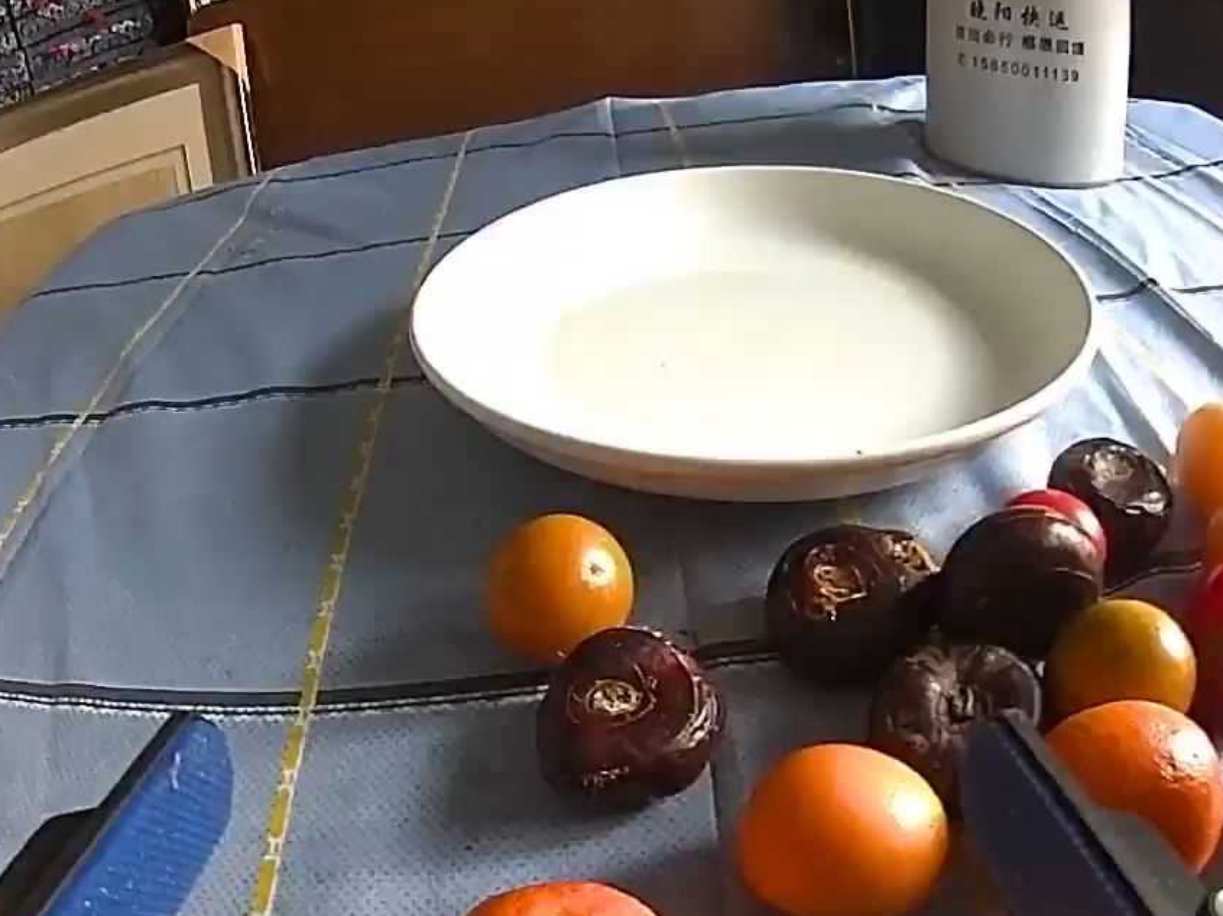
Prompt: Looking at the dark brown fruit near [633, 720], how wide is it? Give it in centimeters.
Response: Looks like 4.0 centimeters.

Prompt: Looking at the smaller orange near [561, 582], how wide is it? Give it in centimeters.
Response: Looks like 3.8 centimeters.

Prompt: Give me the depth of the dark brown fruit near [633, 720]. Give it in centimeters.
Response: I'd estimate 18.4 centimeters.

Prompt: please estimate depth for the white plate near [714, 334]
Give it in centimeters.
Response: Estimated at 34.8 centimeters.

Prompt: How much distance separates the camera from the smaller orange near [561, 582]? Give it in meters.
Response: About 0.210 meters from the camera.

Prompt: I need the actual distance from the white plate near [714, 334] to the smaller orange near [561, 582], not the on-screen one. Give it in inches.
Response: My estimate is 6.7 inches.

